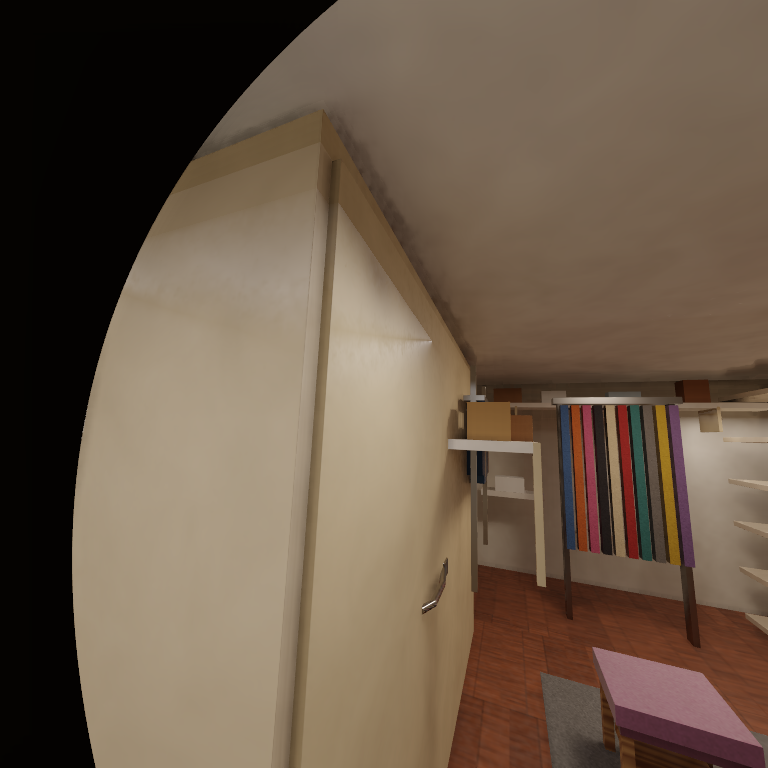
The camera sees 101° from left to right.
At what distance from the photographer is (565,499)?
10.909ft

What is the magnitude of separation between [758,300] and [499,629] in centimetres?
321.7

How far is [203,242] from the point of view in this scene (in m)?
0.798

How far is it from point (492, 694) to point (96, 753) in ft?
8.323

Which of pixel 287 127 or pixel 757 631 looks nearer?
pixel 287 127

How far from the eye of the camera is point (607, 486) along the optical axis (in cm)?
321.1

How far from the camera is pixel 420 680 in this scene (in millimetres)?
1253

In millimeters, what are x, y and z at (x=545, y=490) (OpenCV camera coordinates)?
(2229, 1470, 4373)

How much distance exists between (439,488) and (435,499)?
102mm

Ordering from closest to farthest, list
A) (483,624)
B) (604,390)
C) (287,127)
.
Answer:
(287,127), (483,624), (604,390)

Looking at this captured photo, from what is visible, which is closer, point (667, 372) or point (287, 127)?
point (287, 127)

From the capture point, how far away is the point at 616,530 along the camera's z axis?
312.8 cm

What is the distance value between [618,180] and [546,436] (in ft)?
13.333

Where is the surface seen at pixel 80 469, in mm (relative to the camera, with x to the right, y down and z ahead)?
(-801, 226, 836)

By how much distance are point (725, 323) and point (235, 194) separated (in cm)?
293.0

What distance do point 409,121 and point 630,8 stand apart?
45.7 centimetres

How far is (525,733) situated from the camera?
1.959m

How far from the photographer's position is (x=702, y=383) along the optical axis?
3.492 meters

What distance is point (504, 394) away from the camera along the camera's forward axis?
4.247 metres

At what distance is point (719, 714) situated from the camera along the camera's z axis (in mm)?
1541

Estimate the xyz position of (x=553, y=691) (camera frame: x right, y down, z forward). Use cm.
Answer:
(121.7, 220.9, 227.6)

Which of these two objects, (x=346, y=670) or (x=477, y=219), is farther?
(x=477, y=219)

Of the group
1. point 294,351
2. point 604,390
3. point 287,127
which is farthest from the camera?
point 604,390
